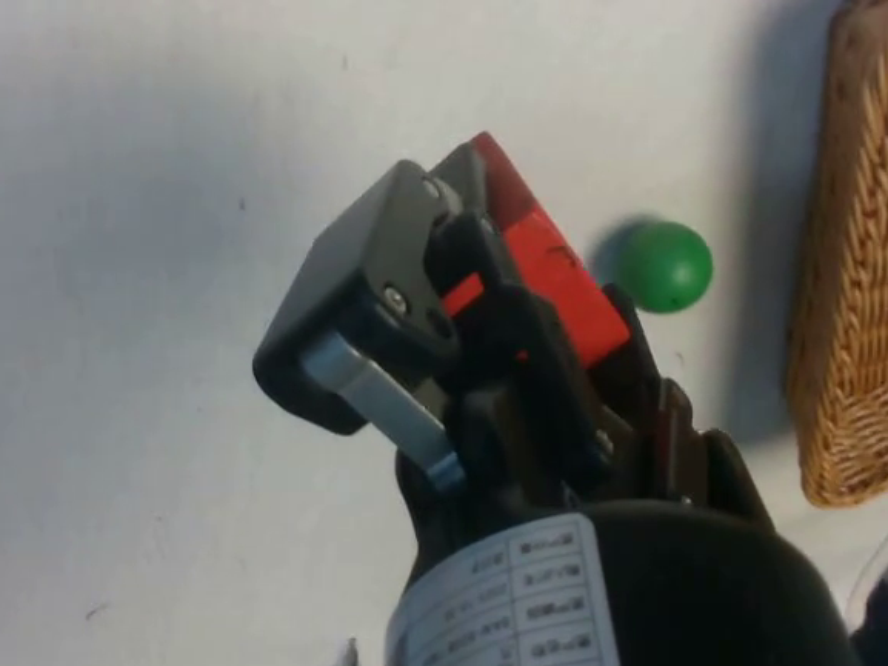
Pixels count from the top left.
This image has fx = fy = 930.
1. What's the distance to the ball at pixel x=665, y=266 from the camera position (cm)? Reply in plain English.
Somewhere near 42.6 centimeters.
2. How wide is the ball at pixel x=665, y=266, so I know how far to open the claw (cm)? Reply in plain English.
That'd be about 4.2 centimeters.
